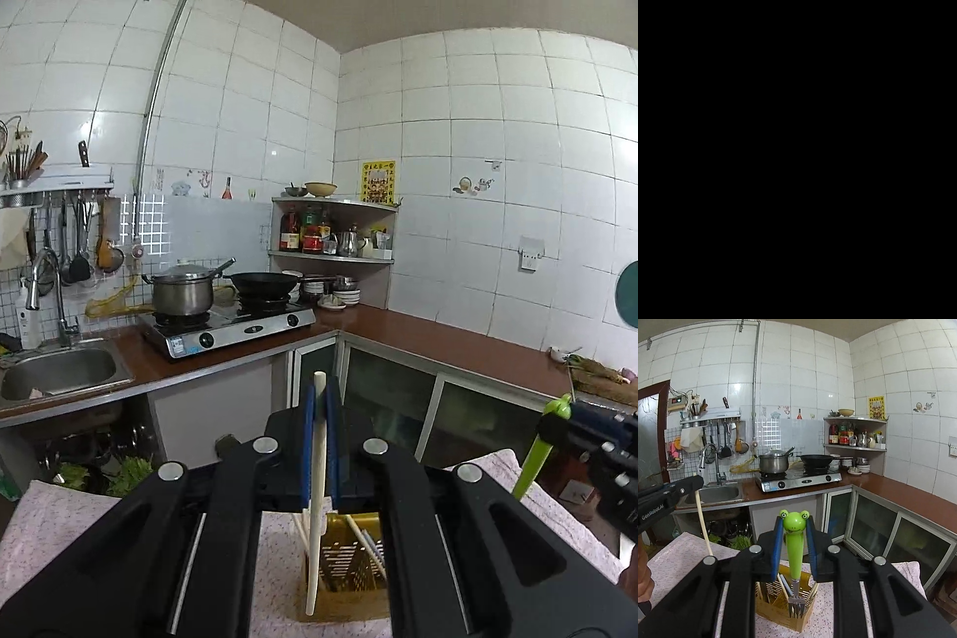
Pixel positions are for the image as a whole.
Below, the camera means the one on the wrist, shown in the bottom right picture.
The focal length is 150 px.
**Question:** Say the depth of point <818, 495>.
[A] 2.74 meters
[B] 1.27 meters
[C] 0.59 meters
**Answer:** [B] 1.27 meters

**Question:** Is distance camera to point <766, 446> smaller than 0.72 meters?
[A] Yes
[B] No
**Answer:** [B] No

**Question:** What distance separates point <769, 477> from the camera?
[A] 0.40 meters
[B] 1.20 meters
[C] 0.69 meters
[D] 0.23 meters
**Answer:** [B] 1.20 meters

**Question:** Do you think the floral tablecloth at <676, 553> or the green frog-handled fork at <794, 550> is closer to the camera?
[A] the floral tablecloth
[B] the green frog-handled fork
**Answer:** [B] the green frog-handled fork

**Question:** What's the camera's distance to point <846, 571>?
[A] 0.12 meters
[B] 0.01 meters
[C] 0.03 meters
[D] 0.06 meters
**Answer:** [D] 0.06 meters

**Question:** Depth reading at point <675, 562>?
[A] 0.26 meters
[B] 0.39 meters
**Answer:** [B] 0.39 meters

